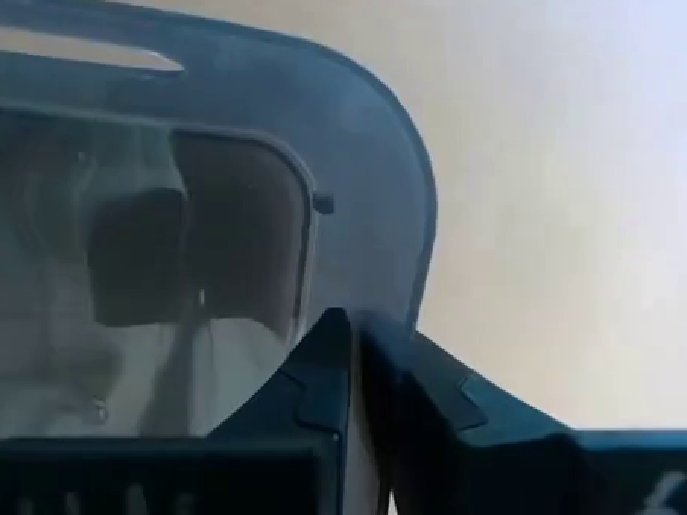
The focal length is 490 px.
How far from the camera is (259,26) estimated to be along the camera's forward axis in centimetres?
13.0

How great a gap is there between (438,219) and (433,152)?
20mm

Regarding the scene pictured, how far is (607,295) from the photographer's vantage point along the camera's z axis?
172 mm

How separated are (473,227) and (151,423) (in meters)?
0.110

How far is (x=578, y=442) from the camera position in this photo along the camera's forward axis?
0.128ft

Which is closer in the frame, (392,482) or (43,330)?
(392,482)

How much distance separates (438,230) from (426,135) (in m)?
0.028

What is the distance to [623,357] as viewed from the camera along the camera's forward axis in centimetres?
17.8

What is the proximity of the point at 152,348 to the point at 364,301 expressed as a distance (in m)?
0.061

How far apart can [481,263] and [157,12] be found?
4.57 inches

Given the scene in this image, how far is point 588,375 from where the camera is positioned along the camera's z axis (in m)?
0.177

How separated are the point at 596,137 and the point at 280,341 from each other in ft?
0.385

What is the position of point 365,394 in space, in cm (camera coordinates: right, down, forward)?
(0.4, 2.7, 10.0)

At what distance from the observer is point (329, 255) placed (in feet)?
0.473

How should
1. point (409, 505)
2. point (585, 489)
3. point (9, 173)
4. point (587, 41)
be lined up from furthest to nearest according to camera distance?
point (587, 41)
point (9, 173)
point (409, 505)
point (585, 489)

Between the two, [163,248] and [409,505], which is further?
[163,248]

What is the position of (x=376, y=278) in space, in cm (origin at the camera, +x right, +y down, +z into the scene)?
(1.0, 0.6, 15.0)

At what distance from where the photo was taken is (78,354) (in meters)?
0.125

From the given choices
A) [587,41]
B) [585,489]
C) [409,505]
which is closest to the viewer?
[585,489]

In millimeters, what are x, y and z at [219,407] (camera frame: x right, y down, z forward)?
(-36, 43, 141)

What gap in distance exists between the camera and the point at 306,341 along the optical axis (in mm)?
88

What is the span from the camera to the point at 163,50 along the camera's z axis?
123 mm
